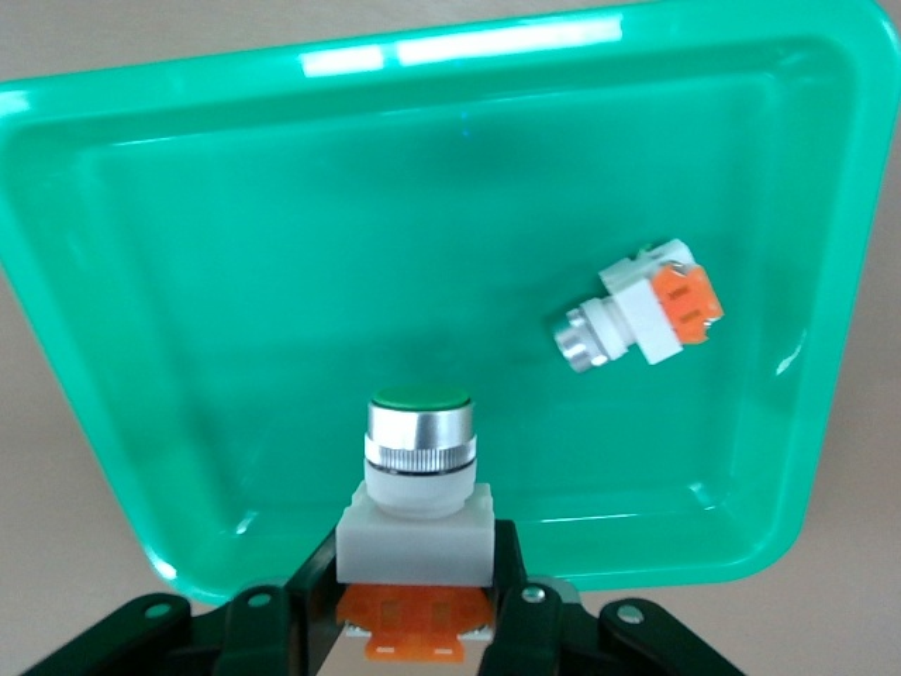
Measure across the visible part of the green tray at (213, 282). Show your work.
Actual size ≈ 33.1 cm
Opposite edges: (26, 316), (856, 287)
Apparent size = sqrt((856 - 26)^2 + (316 - 287)^2) = 831 px
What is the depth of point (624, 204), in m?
0.23
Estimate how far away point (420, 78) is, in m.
0.19
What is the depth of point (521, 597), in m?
0.12
